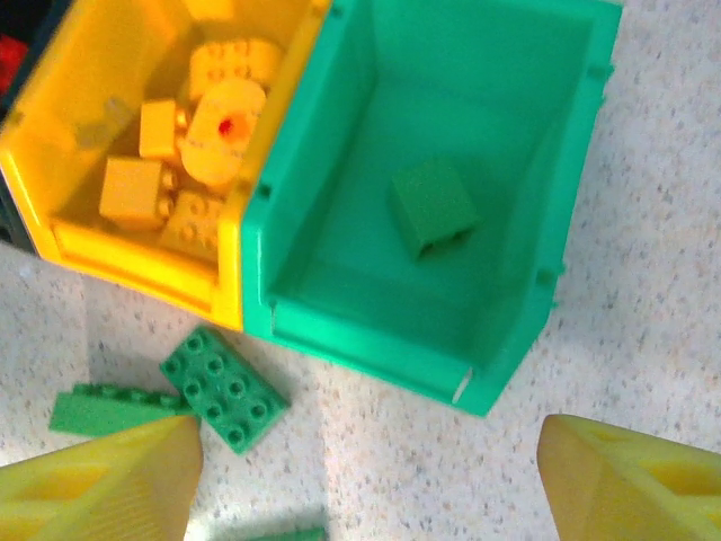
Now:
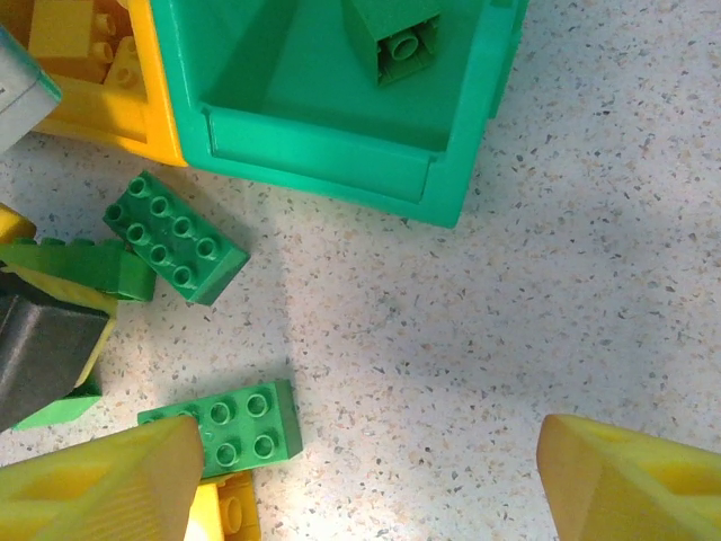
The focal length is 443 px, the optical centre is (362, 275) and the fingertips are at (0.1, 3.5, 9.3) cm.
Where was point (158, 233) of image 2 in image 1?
[212, 389]
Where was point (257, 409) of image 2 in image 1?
out of view
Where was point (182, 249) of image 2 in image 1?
[234, 407]
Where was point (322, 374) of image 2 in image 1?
[354, 524]
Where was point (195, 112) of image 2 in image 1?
[263, 305]
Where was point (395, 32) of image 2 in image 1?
[439, 235]
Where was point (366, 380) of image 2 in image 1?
[393, 533]
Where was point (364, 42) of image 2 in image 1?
[410, 235]
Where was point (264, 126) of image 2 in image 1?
[324, 322]
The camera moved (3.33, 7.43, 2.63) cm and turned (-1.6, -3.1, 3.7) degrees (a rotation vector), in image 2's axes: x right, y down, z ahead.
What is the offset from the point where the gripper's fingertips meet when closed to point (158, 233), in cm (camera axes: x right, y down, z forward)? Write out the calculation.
Match in image 1: (212, 389)
Lens distortion: small
Corrected for the turn = (212, 389) rotated by (1.6, 3.1, -3.7) degrees = (246, 383)
Disparity in y = 383 − 233 = 150 px
Pixels from centre = 383 − 275 = 108 px
Depth = (focal length × move down − pixels from centre × move ahead) ÷ disparity = (443 × 7.43 − 108 × 2.63) ÷ 150 = (3291.49 − 284.04) ÷ 150 = 3007.45 ÷ 150 = 20.0 cm
Right of the camera = (x − centre x) × depth ÷ focal length = (158 − 362) × 20.0 ÷ 443 = -9.2 cm
Down from the camera = (y − centre y) × depth ÷ focal length = (233 − 275) × 20.0 ÷ 443 = -1.9 cm
Offset = (right, down, depth) − fingertips = (-9.2, -1.9, 20.0) − (0.1, 3.5, 9.3) = (-9.3, -5.4, 10.7) cm
Between the fingers? no
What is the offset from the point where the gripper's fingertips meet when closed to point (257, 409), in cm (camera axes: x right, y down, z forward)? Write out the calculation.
Match in image 1: out of view, so can't triangulate
Estimated depth ≈ 17.7 cm
Right of the camera = (x − centre x) × depth ÷ focal length = (257 − 362) × 17.7 ÷ 443 = -4.2 cm
Down from the camera = (y − centre y) × depth ÷ focal length = (409 − 275) × 17.7 ÷ 443 = 5.4 cm
Offset = (right, down, depth) − fingertips = (-4.2, 5.4, 17.7) − (0.1, 3.5, 9.3) = (-4.3, 1.9, 8.4) cm
Between the fingers? no
